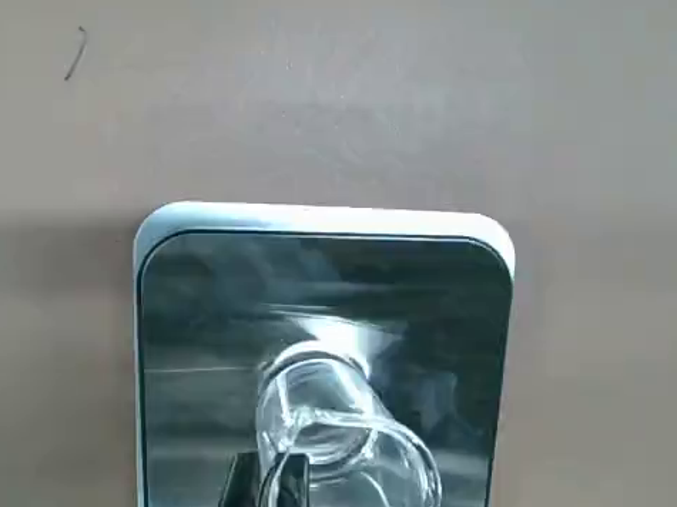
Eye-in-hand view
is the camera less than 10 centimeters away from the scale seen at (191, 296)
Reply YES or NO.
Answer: NO
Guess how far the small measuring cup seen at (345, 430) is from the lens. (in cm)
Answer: approximately 19.6 centimeters
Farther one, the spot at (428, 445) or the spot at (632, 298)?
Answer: the spot at (632, 298)
